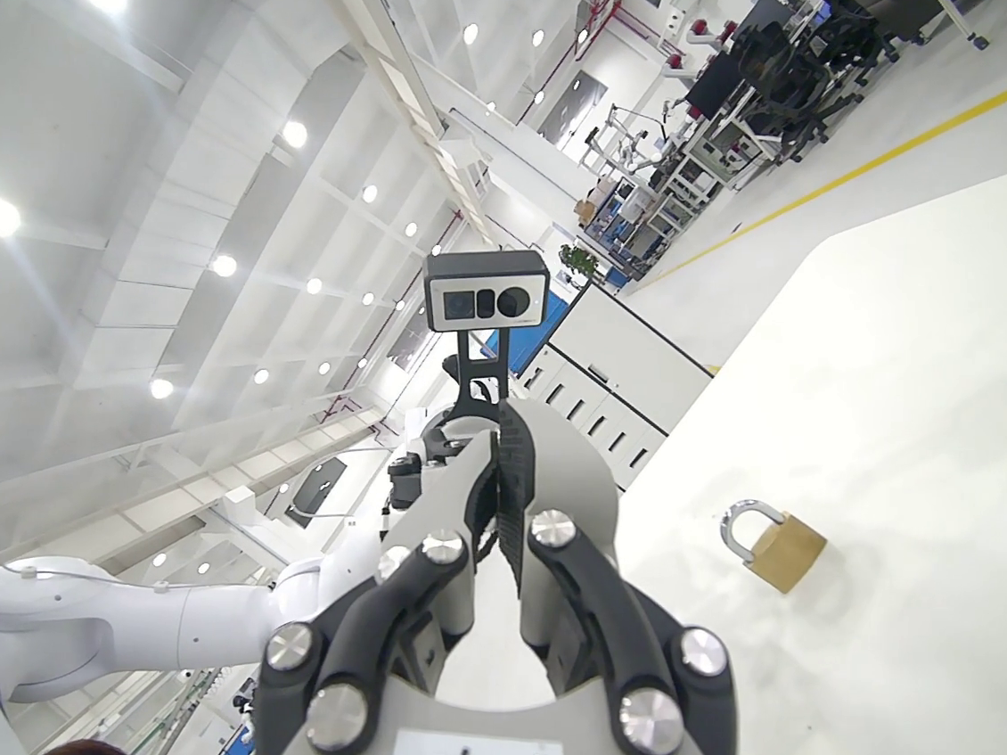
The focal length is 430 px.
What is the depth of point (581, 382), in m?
2.092
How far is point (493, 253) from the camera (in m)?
0.228
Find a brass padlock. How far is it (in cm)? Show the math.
Pixel: (786, 549)
Edge pixels: (748, 567), (787, 512)
Span in pixels = √((787 - 748)² + (567 - 512)²) = 67 px
Physical span ≈ 4.4 cm
Depth = focal length · physical span / span in pixels = 430 · 4.4 / 67 = 28.2 cm
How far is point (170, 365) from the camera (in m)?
3.955
